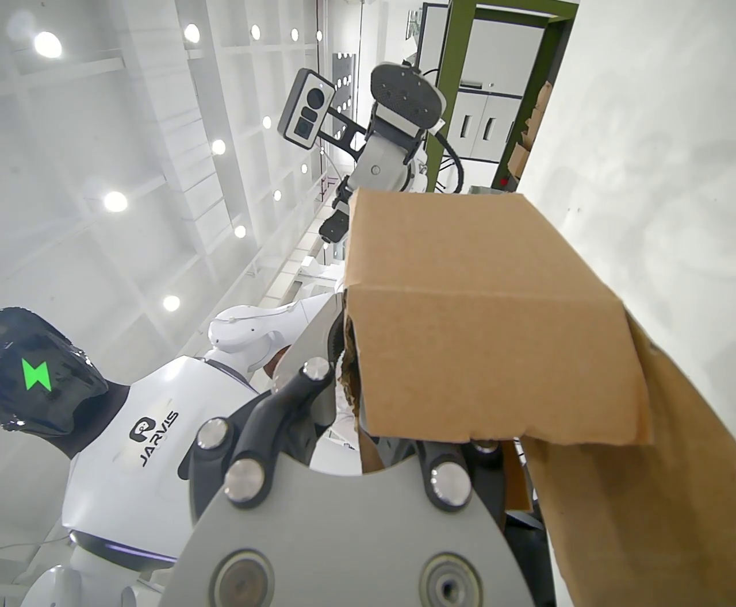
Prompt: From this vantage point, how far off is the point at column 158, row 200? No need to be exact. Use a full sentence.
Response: Seen from the camera, the point at column 158, row 200 lies at a depth of 3.86 meters.

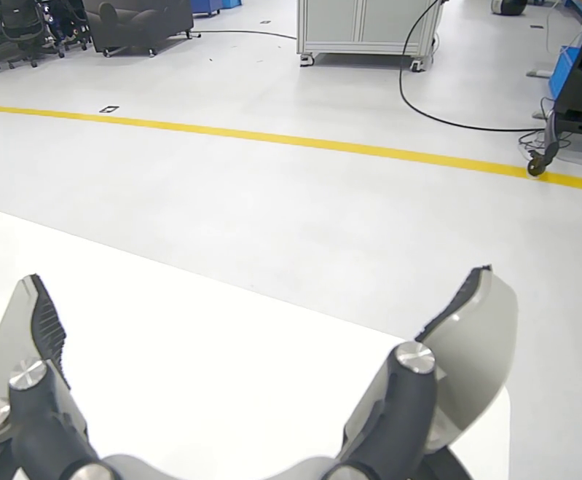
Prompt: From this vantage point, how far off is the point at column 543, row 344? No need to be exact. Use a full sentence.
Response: Seen from the camera, the point at column 543, row 344 lies at a depth of 1.01 meters.

